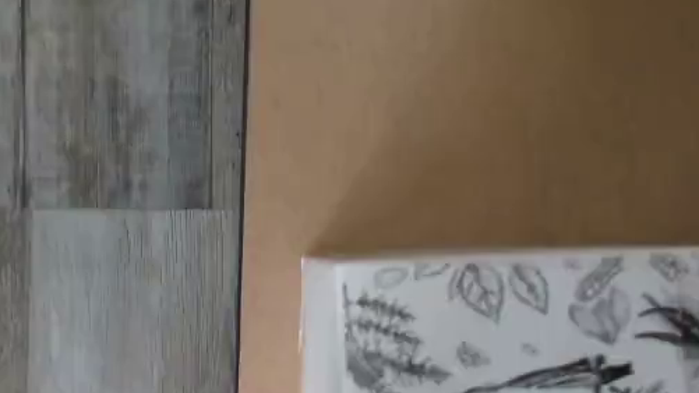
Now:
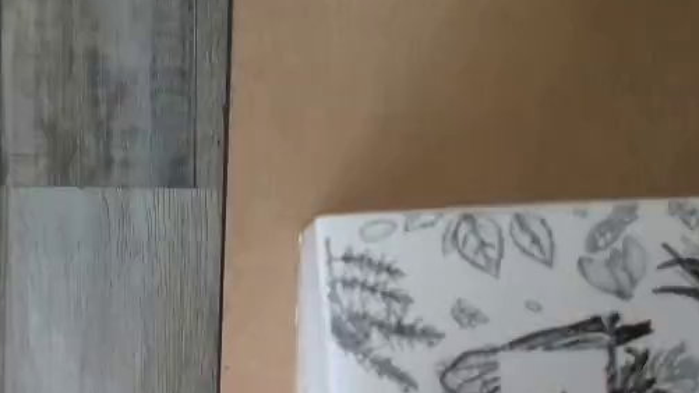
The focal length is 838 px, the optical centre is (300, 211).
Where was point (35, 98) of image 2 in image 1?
[57, 124]
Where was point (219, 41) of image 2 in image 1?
[234, 69]
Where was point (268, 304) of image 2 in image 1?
[284, 323]
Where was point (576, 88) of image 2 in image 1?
[577, 117]
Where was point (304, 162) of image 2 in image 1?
[318, 187]
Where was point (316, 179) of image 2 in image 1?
[329, 203]
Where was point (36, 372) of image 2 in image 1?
[58, 388]
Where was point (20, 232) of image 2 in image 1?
[42, 252]
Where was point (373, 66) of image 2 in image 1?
[383, 96]
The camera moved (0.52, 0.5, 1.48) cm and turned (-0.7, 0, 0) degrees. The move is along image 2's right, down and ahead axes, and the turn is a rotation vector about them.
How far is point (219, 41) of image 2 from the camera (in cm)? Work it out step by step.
In image 1: (234, 69)
Lens distortion: small
With the camera's turn undone = (234, 69) rotated by (0.7, 0, 0) degrees = (234, 58)
Shift in y = 58 - 41 = 17 px
Pixels from centre = 58 - 211 = -153 px
Depth = (focal length × move down - pixels from centre × move ahead) / shift = (838 × 0.5 - (-153) × 1.48) / 17 = (419 - (-226.44)) / 17 = 645.44 / 17 = 38.0 cm
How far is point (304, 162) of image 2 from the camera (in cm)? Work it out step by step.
In image 1: (318, 187)
Lens distortion: small
With the camera's turn undone = (318, 187) rotated by (0.7, 0, 0) degrees = (318, 177)
Shift in y = 177 - 162 = 15 px
Pixels from centre = 177 - 211 = -34 px
Depth = (focal length × move down - pixels from centre × move ahead) / shift = (838 × 0.5 - (-34) × 1.48) / 15 = (419 - (-50.32)) / 15 = 469.32 / 15 = 31.3 cm
